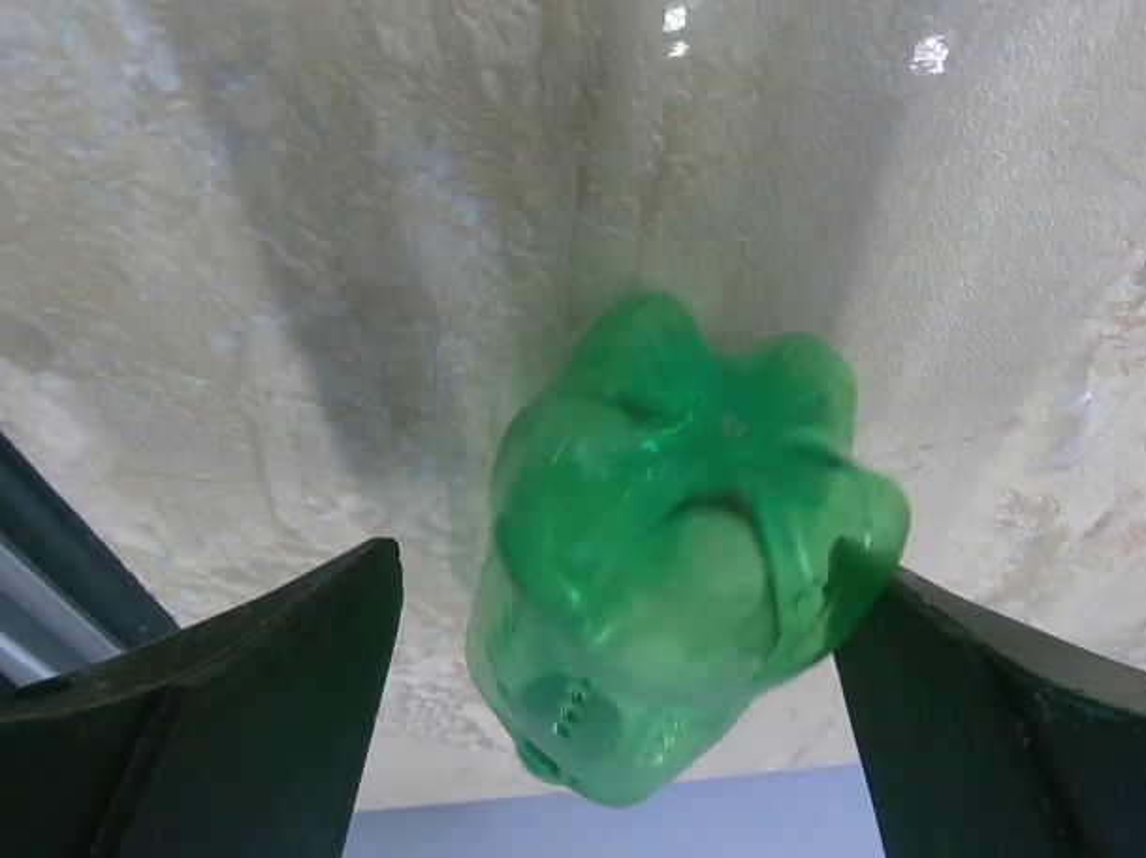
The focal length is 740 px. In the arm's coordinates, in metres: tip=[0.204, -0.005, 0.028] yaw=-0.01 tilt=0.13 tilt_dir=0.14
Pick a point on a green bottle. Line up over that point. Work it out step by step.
Green bottle: pixel (697, 540)
Where the gripper would land: (597, 463)
Offset right in the picture ~ 0.010 m
Offset up in the picture ~ 0.039 m (as if seen from straight overhead; perspective puts the point's pixel below the landing spot)
Picture right, in the arm's axes = (cos(yaw), sin(yaw)) = (cos(-0.01), sin(-0.01)) = (1.000, -0.010)
Picture up, in the arm's axes = (-sin(yaw), cos(yaw)) = (0.010, 1.000)
Move = offset right * picture right + offset up * picture up = 0.010 * (1.000, -0.010) + 0.039 * (0.010, 1.000) = (0.010, 0.039) m
Target = tip + move = (0.204, -0.005) + (0.010, 0.039) = (0.214, 0.034) m
Length of the move = sqrt(0.010**2 + 0.039**2) = 0.040 m
Lined up before the move (within 0.02 m)? 0.040 >= 0.02, so no
